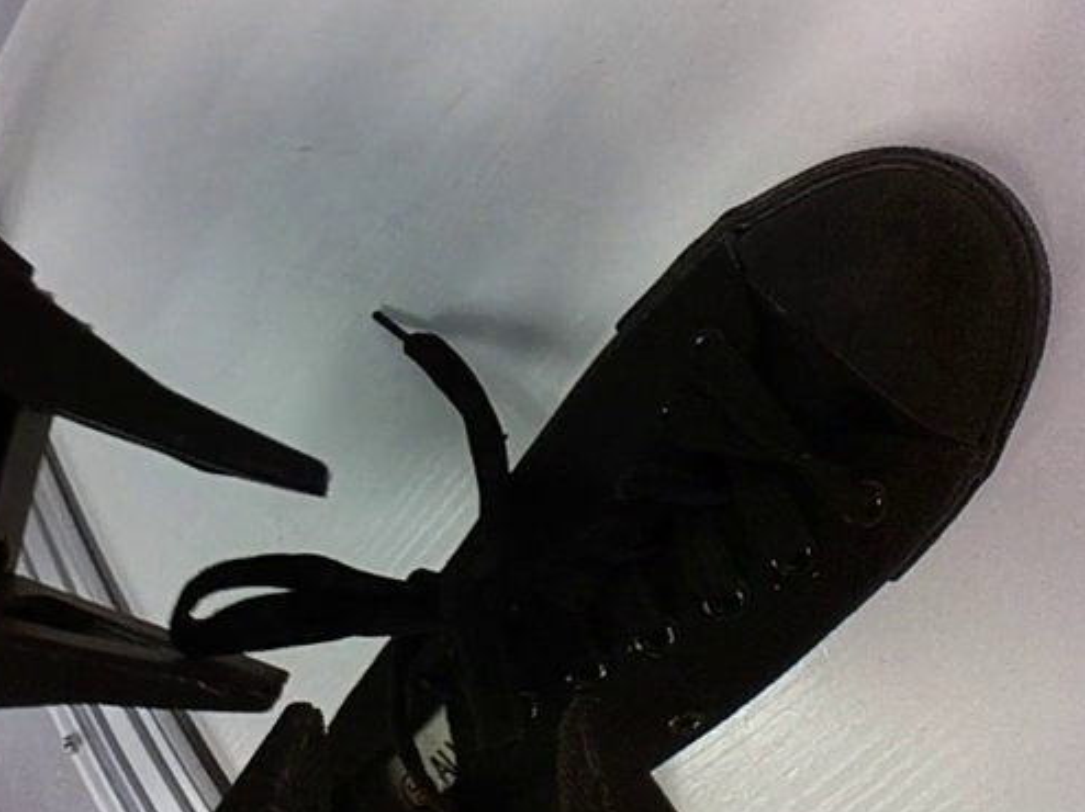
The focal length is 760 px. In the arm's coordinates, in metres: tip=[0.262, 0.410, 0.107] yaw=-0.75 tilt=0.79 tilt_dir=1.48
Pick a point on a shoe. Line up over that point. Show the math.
Shoe: pixel (785, 422)
Going straight down, the gripper lands at: (610, 633)
Offset right in the image ≈ 0.035 m
Offset up in the image ≈ 0.042 m
Image right, in the arm's axes = (cos(yaw), sin(yaw)) = (cos(-0.75), sin(-0.75)) = (0.732, -0.682)
Image up, in the arm's axes = (-sin(yaw), cos(yaw)) = (0.682, 0.732)
Move = offset right * image right + offset up * image up = 0.035 * (0.732, -0.682) + 0.042 * (0.682, 0.732) = (0.054, 0.007) m
New position = tip + move = (0.262, 0.410) + (0.054, 0.007) = (0.316, 0.417) m
Length of the move = sqrt(0.054^2 + 0.007^2) = 0.054 m
Already lined up (within 0.02 m)? 0.054 >= 0.02, so no
